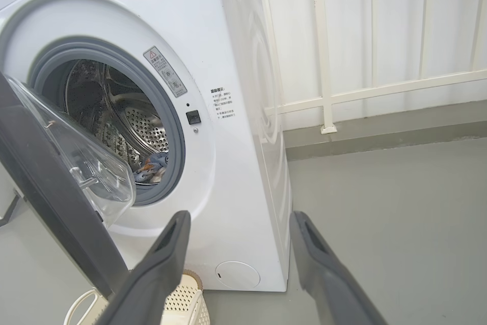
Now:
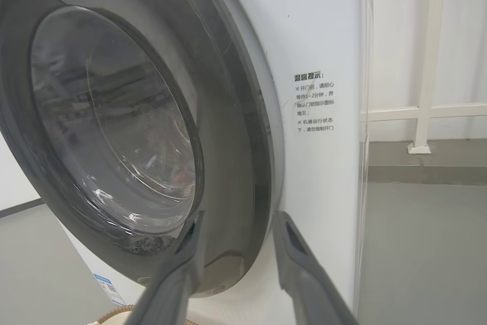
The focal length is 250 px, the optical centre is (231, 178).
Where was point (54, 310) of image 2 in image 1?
[45, 308]
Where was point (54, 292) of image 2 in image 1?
[41, 295]
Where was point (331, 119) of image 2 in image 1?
[232, 110]
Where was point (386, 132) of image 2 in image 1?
[304, 119]
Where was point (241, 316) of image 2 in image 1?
[207, 255]
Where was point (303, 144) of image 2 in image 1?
[222, 124]
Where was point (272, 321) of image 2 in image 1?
[228, 250]
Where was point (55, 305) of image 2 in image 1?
[45, 304]
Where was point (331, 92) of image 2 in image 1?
[230, 97]
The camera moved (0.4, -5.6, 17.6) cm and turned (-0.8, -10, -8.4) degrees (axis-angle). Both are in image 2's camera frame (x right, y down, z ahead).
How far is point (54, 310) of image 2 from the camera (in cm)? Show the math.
Same point in image 1: (45, 308)
Lens distortion: too large to triangulate
Estimated depth ≈ 67.6 cm
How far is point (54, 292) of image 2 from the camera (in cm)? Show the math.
Same point in image 1: (41, 295)
Lens distortion: too large to triangulate
Estimated depth ≈ 74.1 cm
